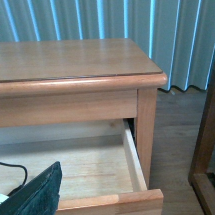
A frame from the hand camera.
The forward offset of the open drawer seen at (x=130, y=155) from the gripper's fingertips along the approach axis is 8.9 inches.
